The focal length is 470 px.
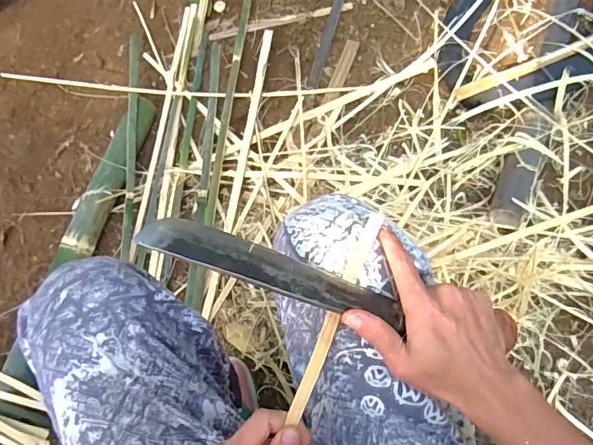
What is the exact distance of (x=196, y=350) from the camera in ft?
1.550

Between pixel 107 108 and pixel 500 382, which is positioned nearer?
pixel 500 382

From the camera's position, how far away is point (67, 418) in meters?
0.390

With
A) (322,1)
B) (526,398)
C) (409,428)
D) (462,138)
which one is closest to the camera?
(526,398)

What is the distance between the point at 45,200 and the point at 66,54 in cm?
38.2

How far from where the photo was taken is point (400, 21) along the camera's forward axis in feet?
3.373

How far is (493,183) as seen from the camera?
88.3cm

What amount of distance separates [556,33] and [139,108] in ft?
2.884

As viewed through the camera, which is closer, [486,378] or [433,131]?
[486,378]

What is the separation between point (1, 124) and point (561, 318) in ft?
3.995

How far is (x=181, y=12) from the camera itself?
111.3 centimetres

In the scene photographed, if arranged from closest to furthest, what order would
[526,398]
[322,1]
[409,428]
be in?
1. [526,398]
2. [409,428]
3. [322,1]

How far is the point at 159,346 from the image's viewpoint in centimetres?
41.2

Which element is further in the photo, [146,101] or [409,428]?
[146,101]

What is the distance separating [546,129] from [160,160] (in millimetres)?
752

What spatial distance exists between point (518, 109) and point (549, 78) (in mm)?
93

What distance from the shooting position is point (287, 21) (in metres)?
1.048

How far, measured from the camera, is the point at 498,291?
788 millimetres

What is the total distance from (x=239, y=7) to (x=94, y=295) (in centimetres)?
89.8

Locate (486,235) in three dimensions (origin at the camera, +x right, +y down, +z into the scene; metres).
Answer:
(0.340, 0.024, 0.821)

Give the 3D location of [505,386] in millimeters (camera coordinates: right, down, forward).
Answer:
(162, 127, 350)

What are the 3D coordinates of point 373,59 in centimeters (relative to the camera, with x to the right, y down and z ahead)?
(16.7, -34.7, 100.4)

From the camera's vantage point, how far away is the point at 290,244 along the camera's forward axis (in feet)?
1.359
